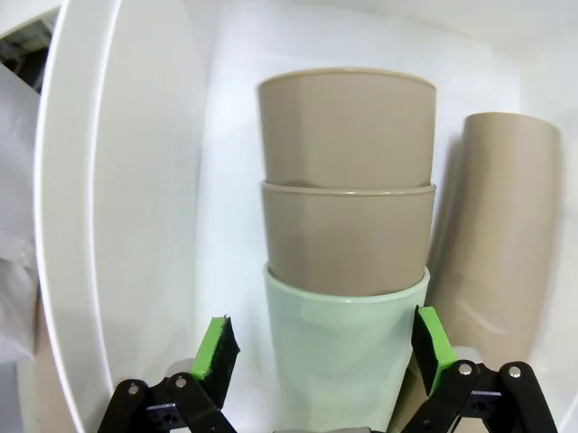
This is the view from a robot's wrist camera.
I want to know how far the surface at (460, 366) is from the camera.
About 8.6 centimeters from the camera.
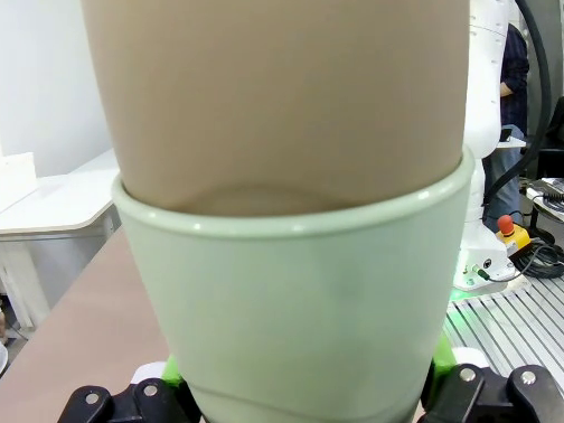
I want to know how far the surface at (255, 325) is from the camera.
About 7.3 centimeters from the camera.
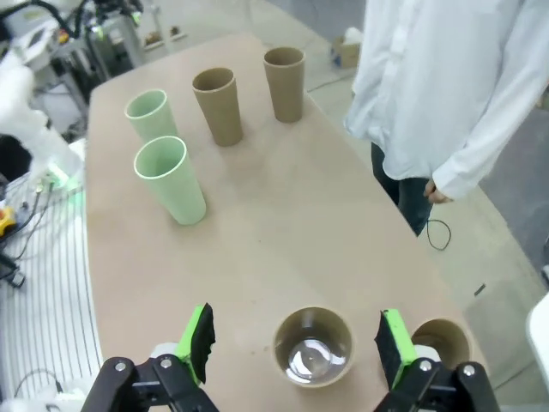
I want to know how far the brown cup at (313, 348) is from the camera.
About 43.4 centimeters from the camera.
